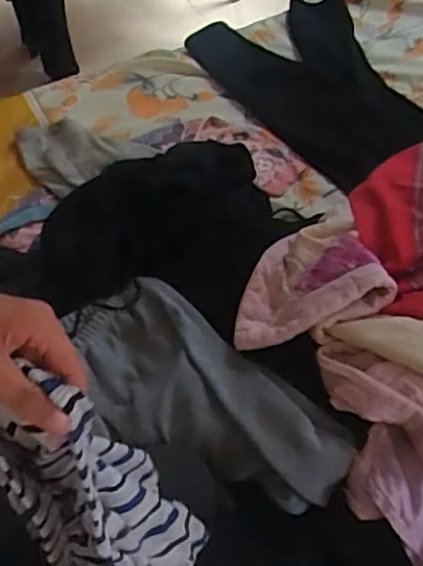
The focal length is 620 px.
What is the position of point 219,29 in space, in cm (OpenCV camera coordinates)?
(1.8, -58.7, 140.4)

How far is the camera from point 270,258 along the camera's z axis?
913 mm

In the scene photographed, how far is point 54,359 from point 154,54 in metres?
1.129

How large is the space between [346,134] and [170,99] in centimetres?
37.2

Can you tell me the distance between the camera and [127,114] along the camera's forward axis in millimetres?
1248

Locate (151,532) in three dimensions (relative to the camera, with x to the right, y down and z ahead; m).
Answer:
(-0.055, 0.224, 0.576)

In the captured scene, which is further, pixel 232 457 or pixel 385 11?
pixel 385 11

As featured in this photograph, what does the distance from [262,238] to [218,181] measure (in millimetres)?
115

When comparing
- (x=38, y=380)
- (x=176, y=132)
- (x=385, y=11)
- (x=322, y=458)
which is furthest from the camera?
(x=385, y=11)

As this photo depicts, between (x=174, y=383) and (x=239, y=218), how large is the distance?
11.48 inches

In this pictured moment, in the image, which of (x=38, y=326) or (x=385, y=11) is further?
(x=385, y=11)

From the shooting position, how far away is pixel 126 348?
86.8cm

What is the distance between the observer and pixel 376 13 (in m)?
1.426

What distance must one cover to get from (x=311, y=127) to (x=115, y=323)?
2.075 feet

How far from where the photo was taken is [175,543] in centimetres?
60.7

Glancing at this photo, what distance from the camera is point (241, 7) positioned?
2.607 metres

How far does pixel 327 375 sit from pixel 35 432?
0.484 m

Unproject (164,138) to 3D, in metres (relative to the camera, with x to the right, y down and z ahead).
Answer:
(-0.090, -0.275, 1.172)

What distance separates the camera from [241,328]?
0.851 m

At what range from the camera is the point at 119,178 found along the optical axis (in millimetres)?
1018

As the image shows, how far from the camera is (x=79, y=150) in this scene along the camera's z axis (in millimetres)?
1128

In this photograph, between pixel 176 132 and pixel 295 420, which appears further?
pixel 176 132

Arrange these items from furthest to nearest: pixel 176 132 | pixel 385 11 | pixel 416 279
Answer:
pixel 385 11 > pixel 176 132 > pixel 416 279
